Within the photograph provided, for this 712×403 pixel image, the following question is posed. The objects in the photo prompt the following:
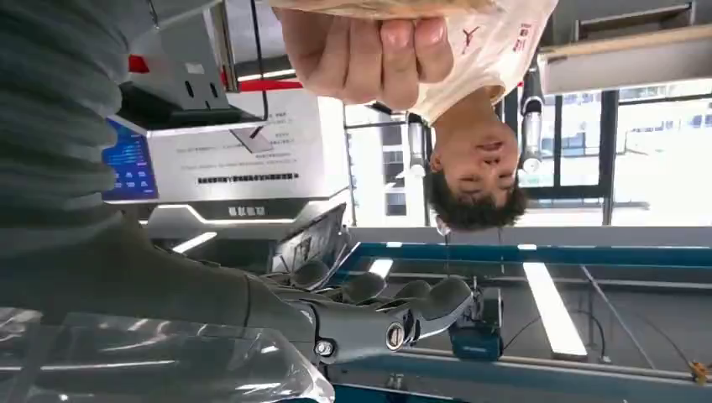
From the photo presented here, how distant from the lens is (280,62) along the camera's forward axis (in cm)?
446.1

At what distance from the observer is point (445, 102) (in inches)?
31.91

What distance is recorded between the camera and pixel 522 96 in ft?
5.85

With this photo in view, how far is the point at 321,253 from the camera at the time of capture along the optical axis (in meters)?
3.69

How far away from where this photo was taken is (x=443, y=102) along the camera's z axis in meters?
0.81

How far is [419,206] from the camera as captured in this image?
552.3 centimetres
